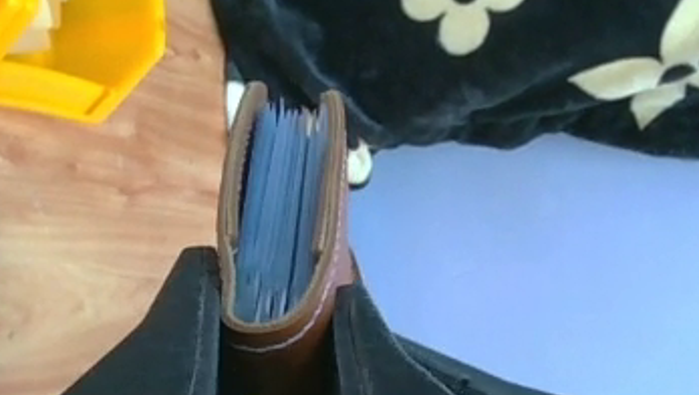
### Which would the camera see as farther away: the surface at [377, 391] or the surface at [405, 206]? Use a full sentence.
Of the surface at [377, 391] and the surface at [405, 206], the one sitting further away is the surface at [405, 206].

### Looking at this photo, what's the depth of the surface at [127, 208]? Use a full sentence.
The camera sees the surface at [127, 208] at a depth of 0.603m.

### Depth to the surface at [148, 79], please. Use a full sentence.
Looking through the camera, the surface at [148, 79] is about 0.630m away.

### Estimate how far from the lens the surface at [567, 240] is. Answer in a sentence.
The distance between the camera and the surface at [567, 240] comes out to 0.920m.

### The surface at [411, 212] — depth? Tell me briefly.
The surface at [411, 212] is at a depth of 0.981m.

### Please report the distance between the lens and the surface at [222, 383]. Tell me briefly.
The surface at [222, 383] sits 0.092m from the camera.

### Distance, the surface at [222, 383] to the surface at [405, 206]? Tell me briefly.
Straight-line distance, the surface at [222, 383] to the surface at [405, 206]: 0.894m.

